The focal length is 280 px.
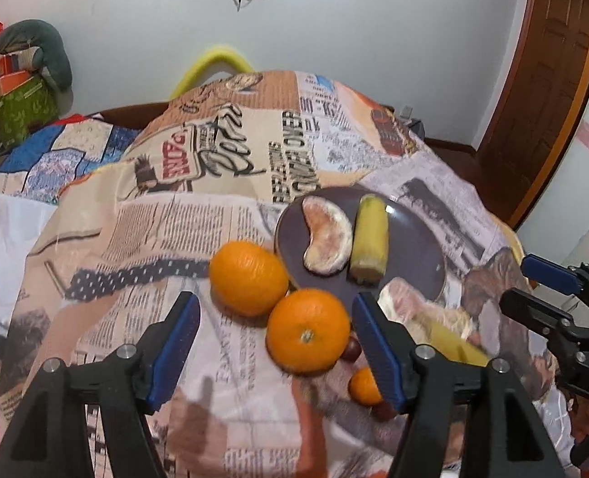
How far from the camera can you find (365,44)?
1297mm

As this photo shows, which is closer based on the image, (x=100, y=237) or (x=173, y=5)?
(x=100, y=237)

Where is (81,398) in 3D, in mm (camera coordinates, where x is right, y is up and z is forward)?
(-63, -50, 55)

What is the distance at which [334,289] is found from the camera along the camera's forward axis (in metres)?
0.264

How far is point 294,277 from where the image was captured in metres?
0.255

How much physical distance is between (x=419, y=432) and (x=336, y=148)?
51.3 cm

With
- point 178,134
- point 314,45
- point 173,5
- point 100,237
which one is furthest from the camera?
point 314,45

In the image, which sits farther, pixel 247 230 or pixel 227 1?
pixel 227 1

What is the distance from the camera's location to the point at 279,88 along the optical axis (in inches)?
23.76

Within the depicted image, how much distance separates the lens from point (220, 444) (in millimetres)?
150

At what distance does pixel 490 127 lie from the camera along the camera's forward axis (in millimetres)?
1777

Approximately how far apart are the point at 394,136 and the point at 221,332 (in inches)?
22.29

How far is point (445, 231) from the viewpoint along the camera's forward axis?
13.94 inches

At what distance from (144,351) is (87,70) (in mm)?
1691

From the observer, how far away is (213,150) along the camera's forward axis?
434 mm

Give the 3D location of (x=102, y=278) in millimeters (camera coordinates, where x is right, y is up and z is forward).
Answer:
(-198, -44, 238)

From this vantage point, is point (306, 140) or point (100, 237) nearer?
point (100, 237)

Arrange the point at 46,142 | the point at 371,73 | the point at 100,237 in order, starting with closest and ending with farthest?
the point at 100,237
the point at 46,142
the point at 371,73

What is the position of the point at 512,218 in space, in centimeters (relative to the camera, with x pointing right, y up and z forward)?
(118.8, 9.0, 117.3)

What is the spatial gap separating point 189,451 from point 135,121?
0.960 meters

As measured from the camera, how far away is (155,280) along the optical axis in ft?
0.747

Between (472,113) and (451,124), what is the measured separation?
0.241 meters

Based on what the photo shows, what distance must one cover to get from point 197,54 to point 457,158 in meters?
2.040
